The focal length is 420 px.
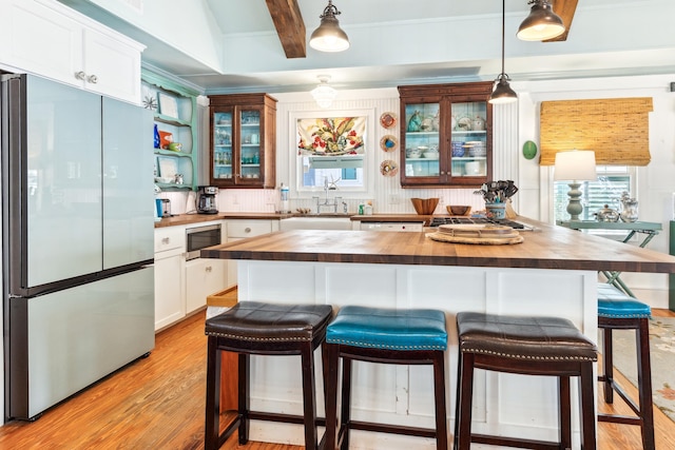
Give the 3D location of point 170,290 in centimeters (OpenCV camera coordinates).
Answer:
(-147, 57, 371)

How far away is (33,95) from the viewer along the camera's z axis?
2.22 metres

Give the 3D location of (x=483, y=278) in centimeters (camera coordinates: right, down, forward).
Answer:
(63, 23, 182)

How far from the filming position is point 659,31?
3.96m

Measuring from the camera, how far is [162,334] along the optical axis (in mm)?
3697

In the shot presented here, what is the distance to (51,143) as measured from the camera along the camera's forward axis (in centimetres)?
232

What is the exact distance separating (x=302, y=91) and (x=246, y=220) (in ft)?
5.87

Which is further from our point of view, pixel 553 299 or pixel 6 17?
pixel 6 17

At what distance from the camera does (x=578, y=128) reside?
182 inches

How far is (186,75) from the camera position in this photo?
4.71 meters

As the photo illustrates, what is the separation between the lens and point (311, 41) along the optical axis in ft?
8.62

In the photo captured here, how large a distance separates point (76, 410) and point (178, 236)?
169cm

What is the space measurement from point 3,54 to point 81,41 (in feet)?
1.78

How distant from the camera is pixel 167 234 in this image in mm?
3602

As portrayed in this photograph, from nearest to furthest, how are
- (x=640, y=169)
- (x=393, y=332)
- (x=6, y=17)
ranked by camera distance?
(x=393, y=332) < (x=6, y=17) < (x=640, y=169)

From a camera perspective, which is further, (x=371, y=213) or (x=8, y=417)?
(x=371, y=213)

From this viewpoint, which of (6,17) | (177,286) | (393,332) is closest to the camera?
(393,332)

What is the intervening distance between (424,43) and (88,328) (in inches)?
152

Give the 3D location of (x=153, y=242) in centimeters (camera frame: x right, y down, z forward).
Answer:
(-139, 14, 319)

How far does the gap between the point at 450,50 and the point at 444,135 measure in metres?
0.86

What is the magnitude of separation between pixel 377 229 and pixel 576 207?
2.13m

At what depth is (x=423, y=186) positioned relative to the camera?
15.6ft

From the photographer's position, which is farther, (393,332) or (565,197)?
(565,197)
